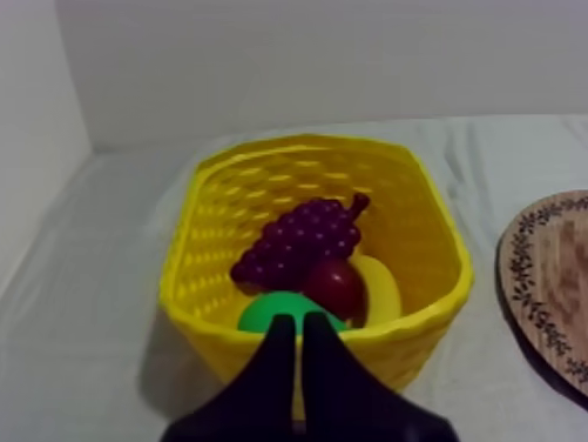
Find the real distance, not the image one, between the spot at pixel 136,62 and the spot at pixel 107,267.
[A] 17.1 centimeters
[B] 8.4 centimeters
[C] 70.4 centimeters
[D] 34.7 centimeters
D
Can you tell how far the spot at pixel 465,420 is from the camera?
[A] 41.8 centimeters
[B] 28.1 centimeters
B
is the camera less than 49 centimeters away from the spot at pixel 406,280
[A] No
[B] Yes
B
